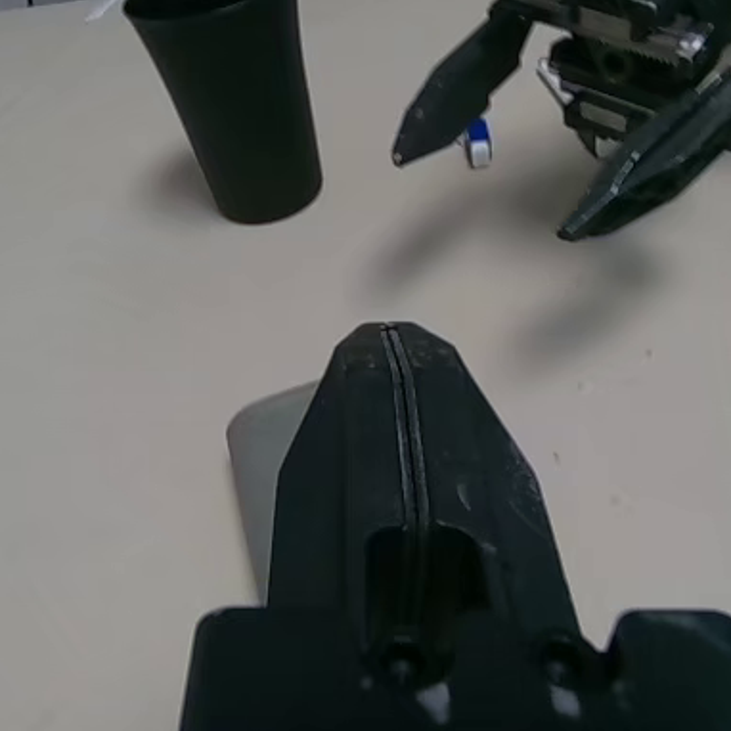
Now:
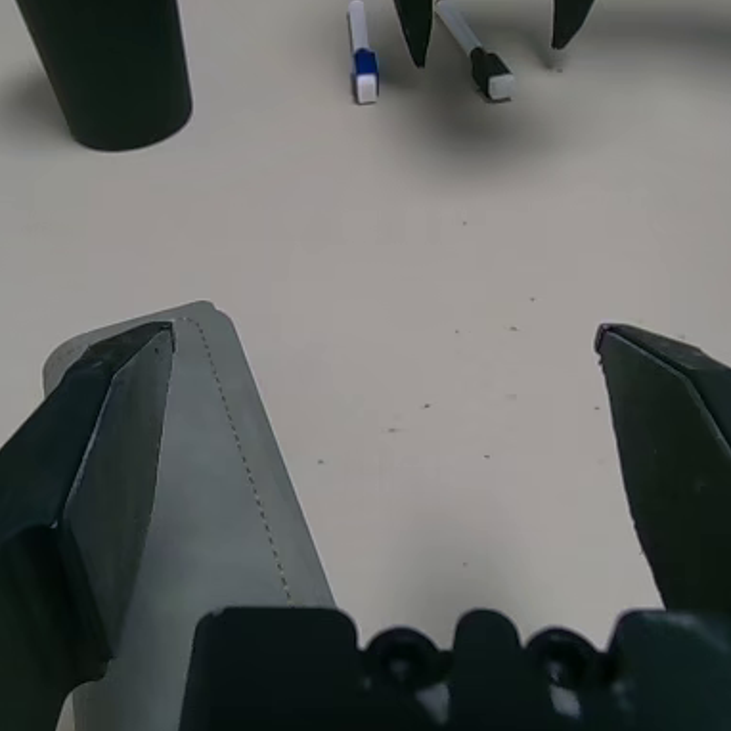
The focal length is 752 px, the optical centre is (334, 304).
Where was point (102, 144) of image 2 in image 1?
[246, 218]
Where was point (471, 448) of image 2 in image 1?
[596, 495]
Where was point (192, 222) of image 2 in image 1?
[332, 291]
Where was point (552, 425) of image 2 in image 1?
[669, 474]
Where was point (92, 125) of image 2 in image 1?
[238, 205]
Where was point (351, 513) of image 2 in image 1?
hidden
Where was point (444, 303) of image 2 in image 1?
[565, 360]
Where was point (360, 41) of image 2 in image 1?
hidden
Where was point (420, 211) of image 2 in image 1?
[536, 273]
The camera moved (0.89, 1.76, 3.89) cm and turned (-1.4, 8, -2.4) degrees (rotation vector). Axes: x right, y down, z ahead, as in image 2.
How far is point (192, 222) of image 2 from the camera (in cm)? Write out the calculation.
Same point in image 1: (332, 291)
Lens distortion: small
Without the rotation = (332, 291) rotated by (1.4, -8, 2.4) degrees = (227, 270)
Parallax in y = 270 - 222 = 48 px
Pixels from centre = 270 - 304 = -34 px
Depth = (focal length * move down - pixels from centre * move ahead) / parallax = (752 * 1.76 - (-34) * 3.89) / 48 = (1323.52 - (-132.26)) / 48 = 1455.78 / 48 = 30.3 cm
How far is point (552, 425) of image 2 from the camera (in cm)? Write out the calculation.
Same point in image 1: (669, 474)
Lens distortion: small
Without the rotation = (669, 474) rotated by (1.4, -8, 2.4) degrees = (542, 458)
Parallax in y = 458 - 425 = 33 px
Pixels from centre = 458 - 304 = 154 px
Depth = (focal length * move down - pixels from centre * move ahead) / parallax = (752 * 1.76 - 154 * 3.89) / 33 = (1323.52 - 599.06) / 33 = 724.46 / 33 = 22.0 cm
